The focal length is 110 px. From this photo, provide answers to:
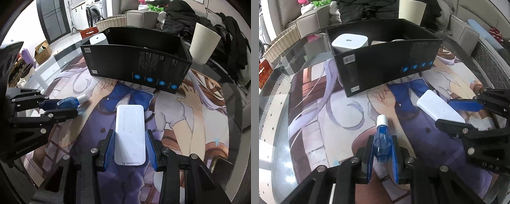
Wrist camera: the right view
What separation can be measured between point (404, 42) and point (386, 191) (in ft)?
0.59

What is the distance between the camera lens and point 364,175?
6.3 cm

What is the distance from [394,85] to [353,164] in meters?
0.14

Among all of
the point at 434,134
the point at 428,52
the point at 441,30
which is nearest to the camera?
the point at 434,134

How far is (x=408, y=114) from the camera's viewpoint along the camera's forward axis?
151 millimetres

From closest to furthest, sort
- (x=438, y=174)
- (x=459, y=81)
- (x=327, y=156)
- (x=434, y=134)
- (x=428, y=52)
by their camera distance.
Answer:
1. (x=438, y=174)
2. (x=327, y=156)
3. (x=434, y=134)
4. (x=428, y=52)
5. (x=459, y=81)

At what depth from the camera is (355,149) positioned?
12.0 centimetres

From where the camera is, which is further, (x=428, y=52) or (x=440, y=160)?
(x=428, y=52)

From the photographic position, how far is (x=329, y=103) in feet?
0.50

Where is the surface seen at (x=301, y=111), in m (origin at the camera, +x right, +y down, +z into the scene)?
(-0.133, 0.012, 0.141)

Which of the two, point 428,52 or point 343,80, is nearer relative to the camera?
point 343,80

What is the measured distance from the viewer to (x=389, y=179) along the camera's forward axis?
0.10 m

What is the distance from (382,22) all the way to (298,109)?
0.733 ft

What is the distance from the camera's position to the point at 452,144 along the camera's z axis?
12.8 cm

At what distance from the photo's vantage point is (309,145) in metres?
0.12

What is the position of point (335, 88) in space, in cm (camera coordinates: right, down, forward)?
(-8.0, -2.3, 16.8)

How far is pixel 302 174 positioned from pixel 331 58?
22.7 cm

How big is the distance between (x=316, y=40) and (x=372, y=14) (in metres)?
0.52

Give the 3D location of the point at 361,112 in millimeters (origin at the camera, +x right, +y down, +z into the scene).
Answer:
(-31, 14, 148)

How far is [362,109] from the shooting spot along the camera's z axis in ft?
0.49

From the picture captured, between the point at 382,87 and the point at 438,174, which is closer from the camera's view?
the point at 438,174

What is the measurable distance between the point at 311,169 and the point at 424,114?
172 mm

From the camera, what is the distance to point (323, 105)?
0.15m
